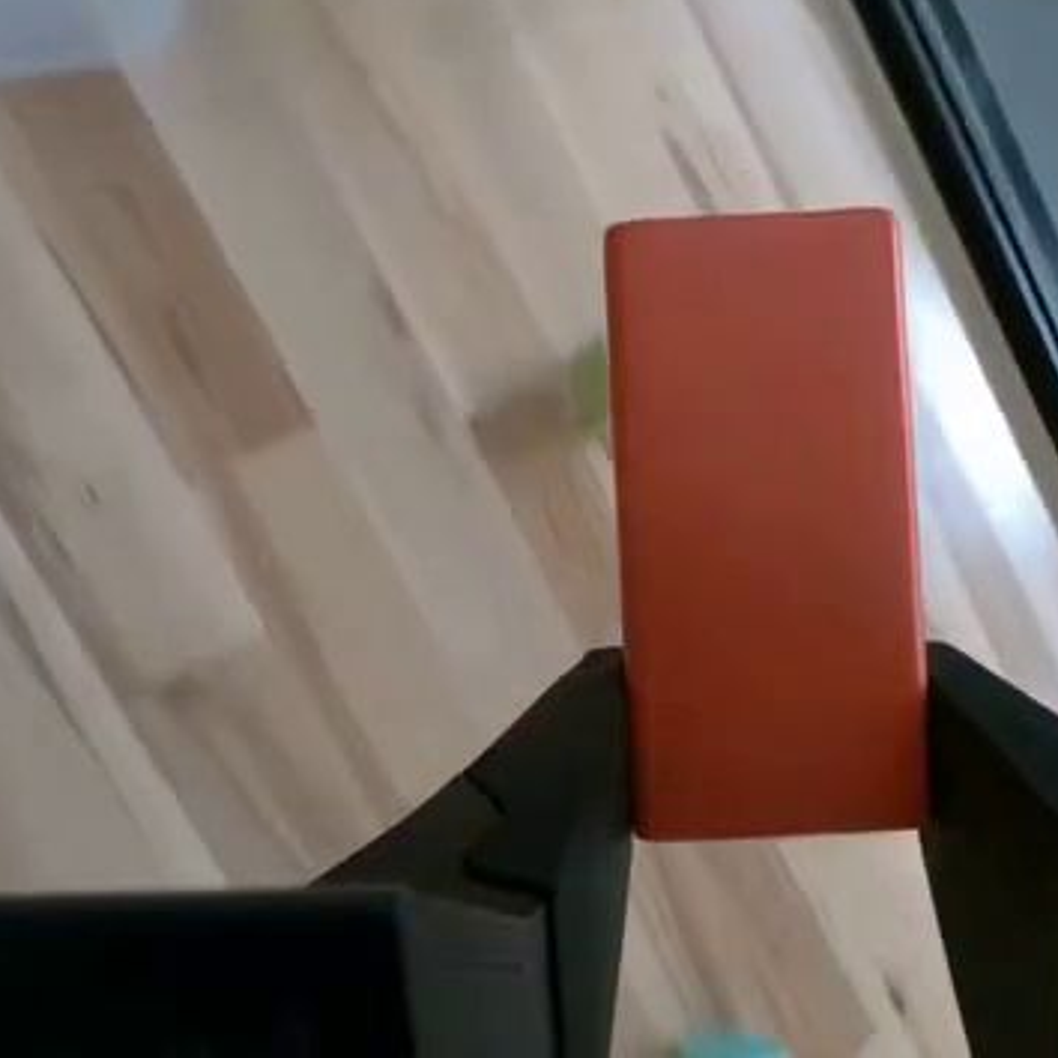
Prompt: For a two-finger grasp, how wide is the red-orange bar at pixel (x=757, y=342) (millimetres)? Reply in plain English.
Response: The red-orange bar at pixel (x=757, y=342) has a width of 29 mm.

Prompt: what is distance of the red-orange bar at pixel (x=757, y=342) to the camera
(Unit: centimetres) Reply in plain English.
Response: From the viewpoint of this photo, the red-orange bar at pixel (x=757, y=342) is 9.6 cm away.

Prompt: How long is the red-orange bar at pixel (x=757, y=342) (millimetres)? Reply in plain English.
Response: Judging from the image, the red-orange bar at pixel (x=757, y=342) is about 61 mm long.

